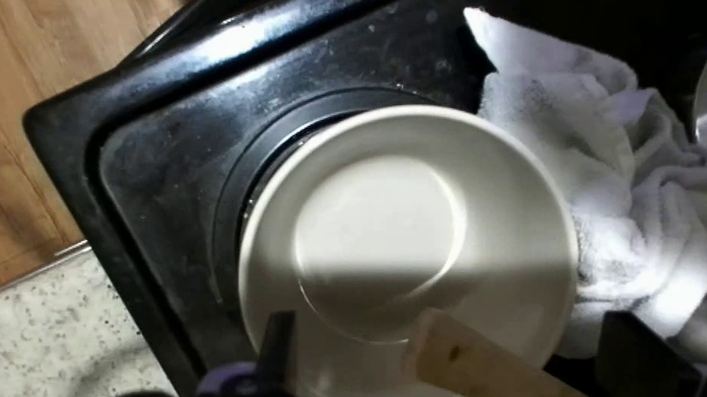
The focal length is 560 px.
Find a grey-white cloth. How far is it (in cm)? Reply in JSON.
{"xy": [610, 199], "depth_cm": 25.3}
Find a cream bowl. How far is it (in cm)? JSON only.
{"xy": [409, 112], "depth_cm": 23.7}
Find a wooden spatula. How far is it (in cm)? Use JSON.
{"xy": [504, 374], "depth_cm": 22.9}
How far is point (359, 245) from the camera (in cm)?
32.0
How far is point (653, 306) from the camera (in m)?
0.28
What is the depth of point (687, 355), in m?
0.29
